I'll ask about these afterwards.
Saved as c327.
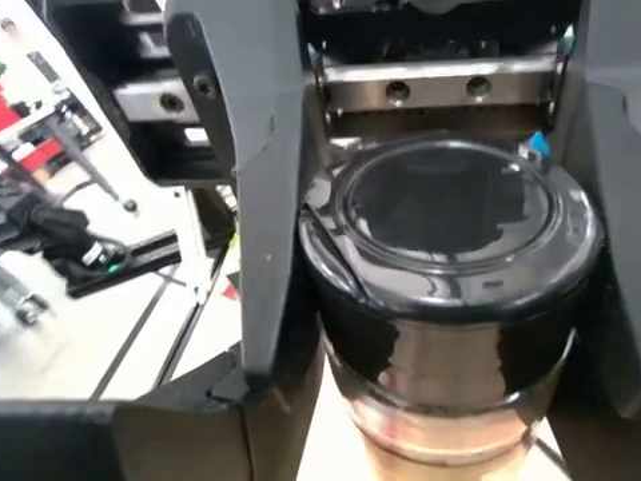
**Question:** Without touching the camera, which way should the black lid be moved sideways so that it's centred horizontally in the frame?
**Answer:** left

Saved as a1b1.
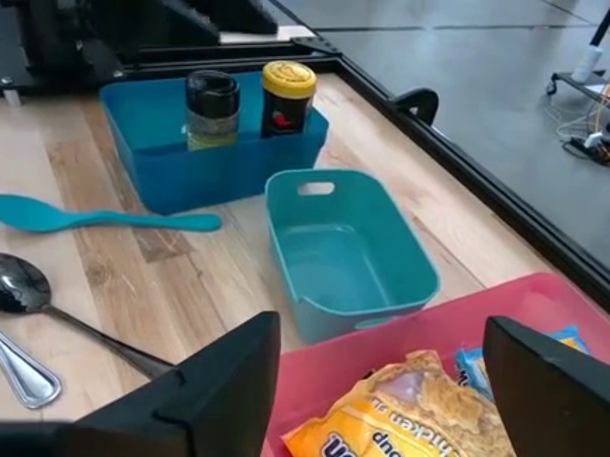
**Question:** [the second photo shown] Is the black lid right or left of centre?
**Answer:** left

